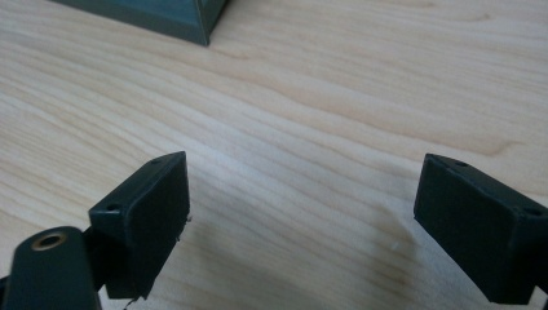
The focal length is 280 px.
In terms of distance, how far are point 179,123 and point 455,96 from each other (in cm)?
13.8

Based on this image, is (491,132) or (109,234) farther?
(491,132)

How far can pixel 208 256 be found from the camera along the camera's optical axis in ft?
0.336

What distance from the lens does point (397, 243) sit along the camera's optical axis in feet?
0.341

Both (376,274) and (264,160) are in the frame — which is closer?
(376,274)

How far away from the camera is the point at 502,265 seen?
63 millimetres

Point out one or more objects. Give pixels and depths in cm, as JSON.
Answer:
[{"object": "basket", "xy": [194, 20], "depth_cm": 15.3}]

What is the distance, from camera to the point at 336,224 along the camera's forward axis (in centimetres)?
10.8

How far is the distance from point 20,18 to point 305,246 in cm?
22.6

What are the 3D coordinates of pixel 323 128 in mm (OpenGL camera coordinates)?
(23, 12, -131)

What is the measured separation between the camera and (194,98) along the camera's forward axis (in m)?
0.141

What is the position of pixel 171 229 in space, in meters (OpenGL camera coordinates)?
(-0.029, -0.022, -0.081)

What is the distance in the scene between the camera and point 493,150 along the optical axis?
0.124 m

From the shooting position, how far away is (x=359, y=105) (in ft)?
0.453

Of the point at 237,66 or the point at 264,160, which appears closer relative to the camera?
the point at 264,160

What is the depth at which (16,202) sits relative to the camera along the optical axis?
114mm

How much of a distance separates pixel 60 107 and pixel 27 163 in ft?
0.105
